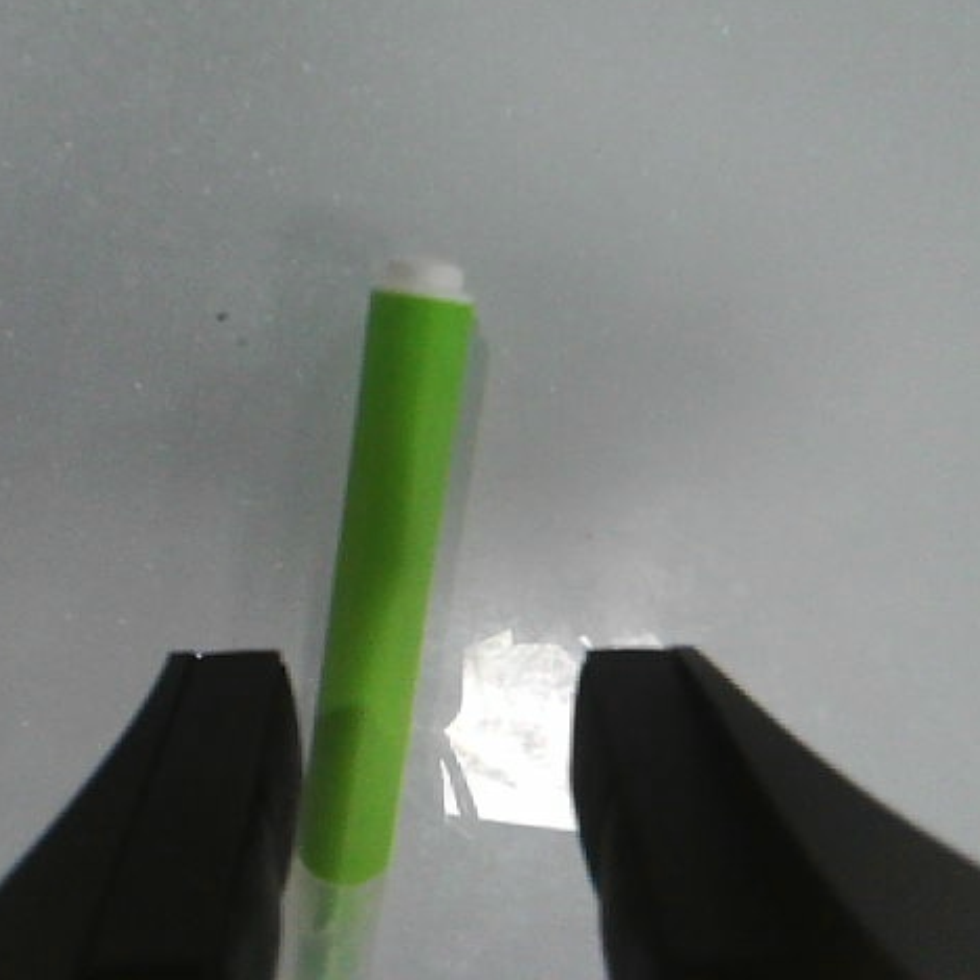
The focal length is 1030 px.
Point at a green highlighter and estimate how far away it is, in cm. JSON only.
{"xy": [419, 329], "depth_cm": 14.7}
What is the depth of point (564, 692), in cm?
17.1
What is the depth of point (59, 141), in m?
0.16
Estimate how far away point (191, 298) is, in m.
0.16
